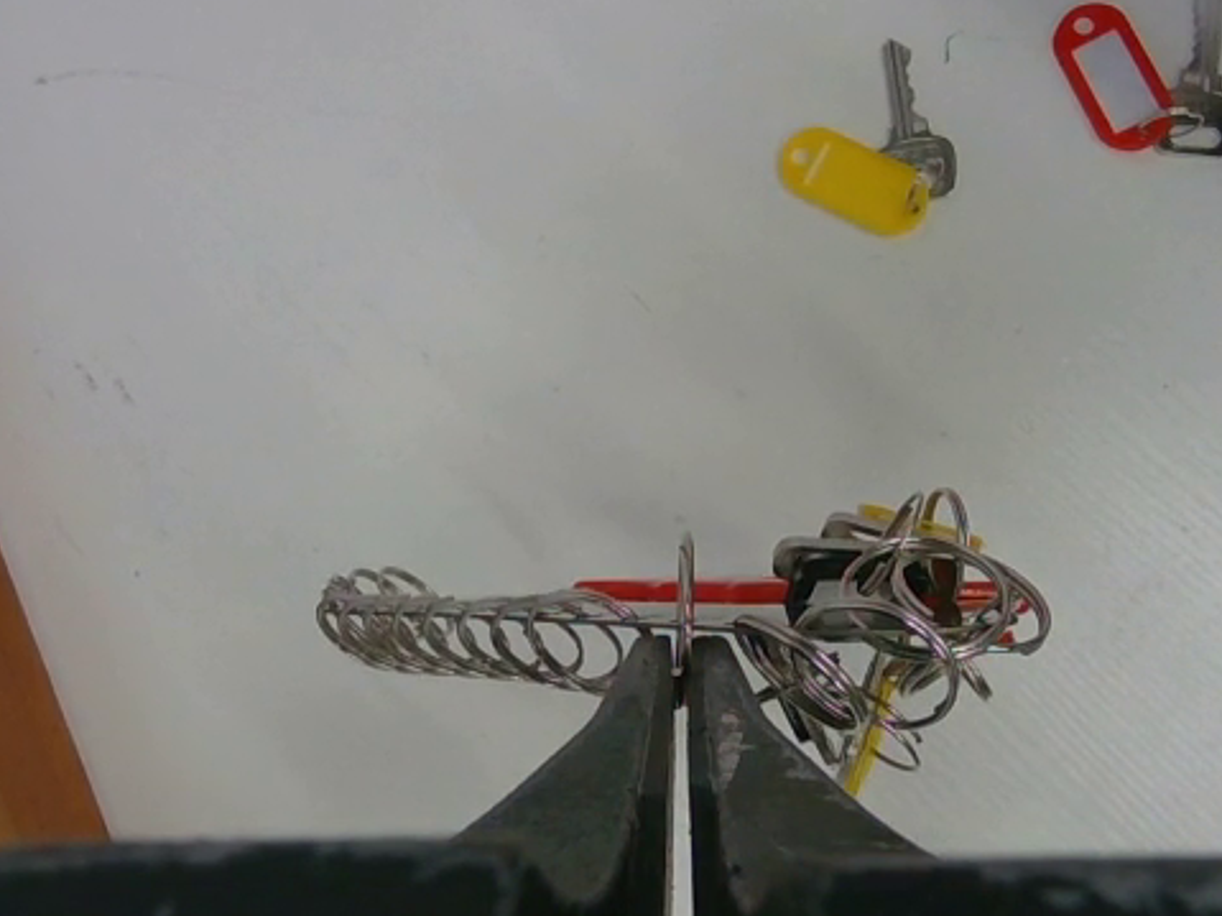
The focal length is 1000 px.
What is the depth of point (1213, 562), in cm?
28.5
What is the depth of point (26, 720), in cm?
32.4
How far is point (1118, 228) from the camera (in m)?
0.295
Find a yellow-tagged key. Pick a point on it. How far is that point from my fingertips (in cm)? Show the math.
Where the fingertips would meet: at (680, 652), depth ≈ 14.9 cm
Yellow-tagged key: at (876, 192), depth ≈ 30.3 cm
Ahead = object depth - fingertip depth = 30.3 - 14.9 = 15.4 cm
Right of the fingertips ≈ 5.7 cm
Down from the fingertips ≈ -12.0 cm
Distance = √(ahead² + right² + down²) = √(15.4² + 5.7² + (-12.0)²) = 20.3 cm
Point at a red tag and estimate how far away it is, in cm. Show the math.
Location: (1093, 21)
Opposite edges: (1079, 6), (1148, 146)
Size in pixels = √((1148 - 1079)² + (146 - 6)²) = 156 px
Real size ≈ 4.9 cm
Depth = focal length × real size / size in pixels = 1000 × 4.9 / 156 = 31.4 cm
